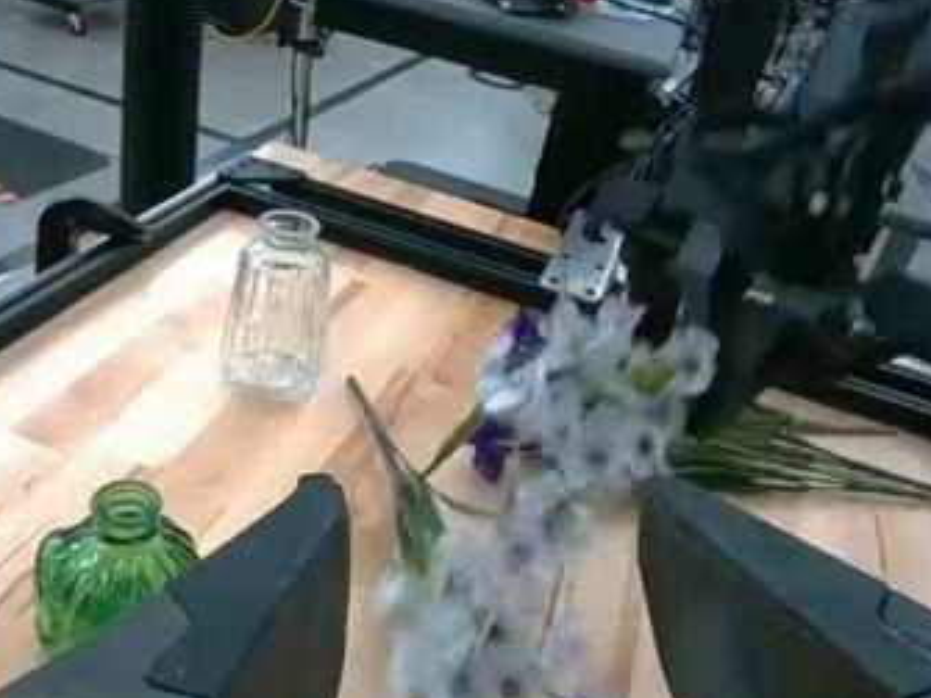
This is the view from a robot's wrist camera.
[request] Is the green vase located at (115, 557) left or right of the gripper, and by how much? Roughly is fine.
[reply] 13cm to the left, approximately.
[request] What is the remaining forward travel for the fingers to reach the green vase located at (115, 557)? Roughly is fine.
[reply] 20cm from the fingertips.
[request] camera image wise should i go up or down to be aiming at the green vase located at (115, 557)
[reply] Shift down.
